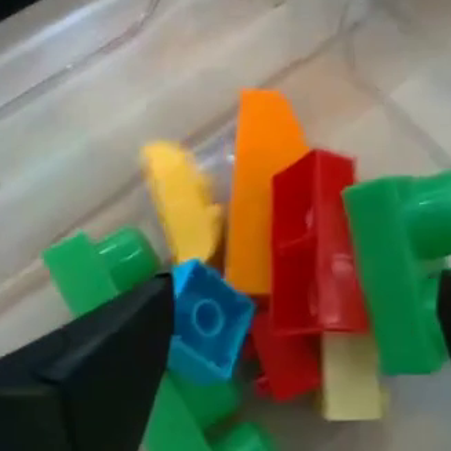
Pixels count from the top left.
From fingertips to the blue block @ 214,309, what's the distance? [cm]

5.7 centimetres

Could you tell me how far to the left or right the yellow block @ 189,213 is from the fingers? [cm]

4.3 centimetres to the left

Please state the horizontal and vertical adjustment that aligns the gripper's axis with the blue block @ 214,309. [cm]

2.9 centimetres to the left, 3.0 centimetres down

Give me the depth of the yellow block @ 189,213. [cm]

18.5 centimetres

